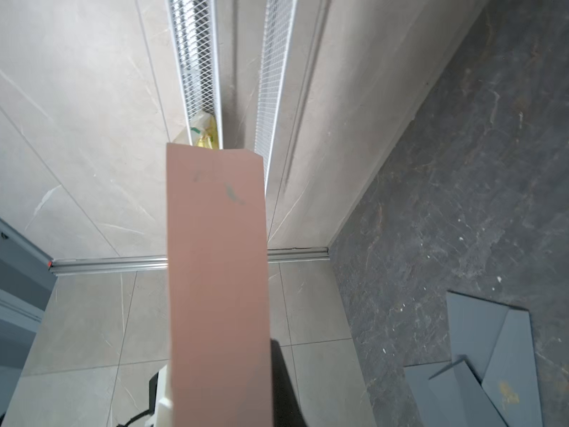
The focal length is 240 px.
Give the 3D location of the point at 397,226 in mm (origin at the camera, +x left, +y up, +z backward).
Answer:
(-240, -26, -532)

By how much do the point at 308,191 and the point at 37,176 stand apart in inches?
24.42

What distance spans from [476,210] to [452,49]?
9.71 inches

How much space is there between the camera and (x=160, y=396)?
0.191 meters

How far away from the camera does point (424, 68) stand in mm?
451

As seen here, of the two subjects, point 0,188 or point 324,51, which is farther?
point 0,188

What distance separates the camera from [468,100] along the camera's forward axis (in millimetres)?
380

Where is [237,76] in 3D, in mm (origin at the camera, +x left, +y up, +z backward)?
(82, 218, -403)

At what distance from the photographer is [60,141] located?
42.5cm

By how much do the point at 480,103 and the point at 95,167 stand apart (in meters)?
0.697

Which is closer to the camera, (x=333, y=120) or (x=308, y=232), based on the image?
(x=333, y=120)

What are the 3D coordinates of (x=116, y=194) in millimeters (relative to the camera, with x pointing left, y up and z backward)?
(409, 42, -551)

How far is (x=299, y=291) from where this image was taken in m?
0.847

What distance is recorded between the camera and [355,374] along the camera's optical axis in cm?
73.6

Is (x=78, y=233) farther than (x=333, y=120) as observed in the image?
Yes

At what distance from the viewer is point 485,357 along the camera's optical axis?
14.10 inches

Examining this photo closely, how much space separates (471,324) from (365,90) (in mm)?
401

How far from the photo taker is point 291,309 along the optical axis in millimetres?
808

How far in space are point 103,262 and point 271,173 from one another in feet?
2.098

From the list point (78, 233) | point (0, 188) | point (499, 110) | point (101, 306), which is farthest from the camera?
point (101, 306)

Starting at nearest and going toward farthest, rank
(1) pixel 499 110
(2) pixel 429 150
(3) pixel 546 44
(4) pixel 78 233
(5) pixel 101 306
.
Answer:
(3) pixel 546 44
(1) pixel 499 110
(2) pixel 429 150
(4) pixel 78 233
(5) pixel 101 306

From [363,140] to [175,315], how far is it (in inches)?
22.19

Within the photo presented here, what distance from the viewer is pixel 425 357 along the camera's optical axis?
46.9 centimetres
